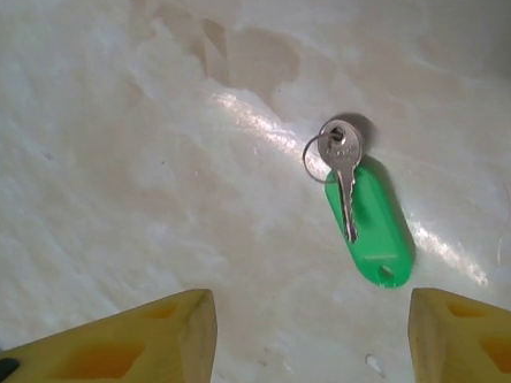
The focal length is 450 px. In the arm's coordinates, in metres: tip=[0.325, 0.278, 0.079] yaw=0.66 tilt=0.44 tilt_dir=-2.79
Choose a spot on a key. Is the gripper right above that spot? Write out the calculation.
Key: at (344, 182)
Going straight down, the gripper lands at: (394, 186)
Offset right in the picture ≈ -0.016 m
Offset up in the picture ≈ 0.000 m
Picture right, in the arm's axes = (cos(yaw), sin(yaw)) = (cos(0.66), sin(0.66)) = (0.790, 0.613)
Picture up, in the arm's axes = (-sin(yaw), cos(yaw)) = (-0.613, 0.790)
Move = offset right × picture right + offset up × picture up = -0.016 × (0.790, 0.613) + 0.000 × (-0.613, 0.790) = (-0.013, -0.010) m
Target = tip + move = (0.325, 0.278) + (-0.013, -0.010) = (0.312, 0.268) m
Distance to move = √((-0.013)² + (-0.010)²) = 0.016 m
Lined up (within 0.02 m)? 0.016 < 0.02, so yes
